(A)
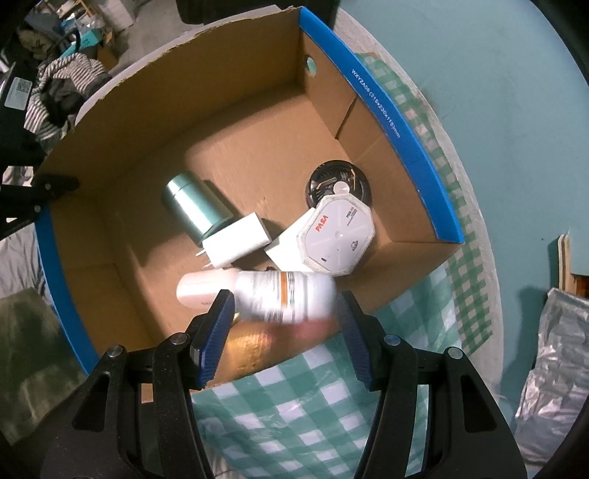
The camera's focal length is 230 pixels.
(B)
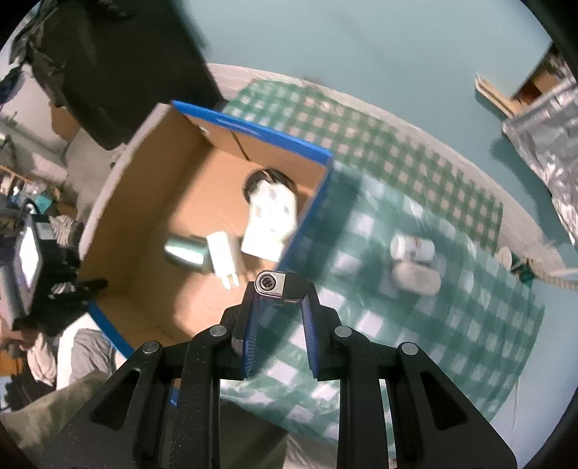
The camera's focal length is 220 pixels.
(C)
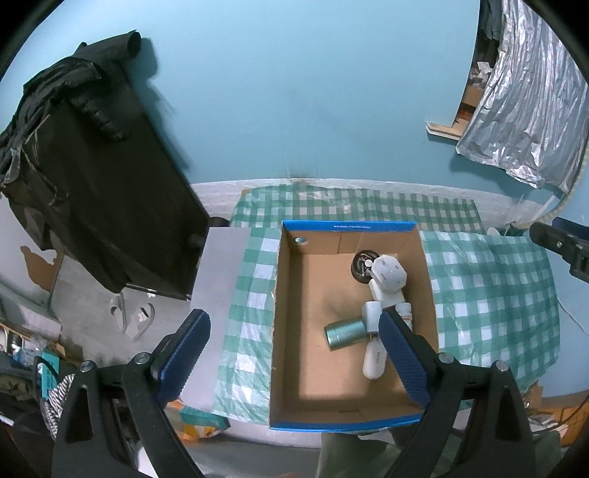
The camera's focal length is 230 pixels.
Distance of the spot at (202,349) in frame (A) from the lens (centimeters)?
approximately 7 cm
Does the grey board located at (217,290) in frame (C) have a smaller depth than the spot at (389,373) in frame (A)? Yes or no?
no
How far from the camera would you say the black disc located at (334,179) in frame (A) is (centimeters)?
approximately 19 cm
